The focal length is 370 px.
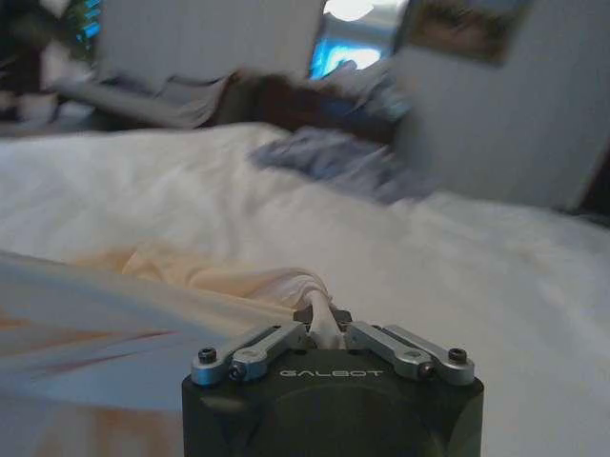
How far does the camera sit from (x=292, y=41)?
3319mm

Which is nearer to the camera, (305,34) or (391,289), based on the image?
(391,289)

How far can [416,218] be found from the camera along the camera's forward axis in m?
0.954

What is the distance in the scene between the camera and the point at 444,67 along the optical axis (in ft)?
10.029

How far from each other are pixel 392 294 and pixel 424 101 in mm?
3065

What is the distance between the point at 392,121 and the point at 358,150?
1.827 metres

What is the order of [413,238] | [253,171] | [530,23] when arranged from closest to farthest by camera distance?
1. [413,238]
2. [253,171]
3. [530,23]

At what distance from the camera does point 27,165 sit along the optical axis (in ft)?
1.942

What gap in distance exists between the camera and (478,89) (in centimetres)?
302.5

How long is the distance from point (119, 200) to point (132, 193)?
3.7 centimetres

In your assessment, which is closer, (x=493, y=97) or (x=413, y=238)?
(x=413, y=238)

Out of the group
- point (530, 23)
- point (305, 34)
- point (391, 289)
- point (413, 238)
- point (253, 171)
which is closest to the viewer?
point (391, 289)

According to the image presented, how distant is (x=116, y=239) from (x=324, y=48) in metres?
3.239

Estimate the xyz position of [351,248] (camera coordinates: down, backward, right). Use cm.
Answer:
(2.9, -62.0, 8.4)

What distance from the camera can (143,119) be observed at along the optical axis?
123.70 inches

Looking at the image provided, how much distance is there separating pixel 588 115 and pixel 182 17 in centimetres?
362.3

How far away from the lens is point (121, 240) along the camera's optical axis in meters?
0.461

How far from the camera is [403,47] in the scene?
3.105 meters

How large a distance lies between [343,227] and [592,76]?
124.66 inches

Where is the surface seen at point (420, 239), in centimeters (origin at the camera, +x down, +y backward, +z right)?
(1.6, -76.3, 24.5)

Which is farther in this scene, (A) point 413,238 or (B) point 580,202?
(B) point 580,202

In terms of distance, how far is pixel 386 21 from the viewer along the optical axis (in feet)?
10.029

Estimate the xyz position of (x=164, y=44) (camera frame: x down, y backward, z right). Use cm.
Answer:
(-187.2, -370.4, -135.5)
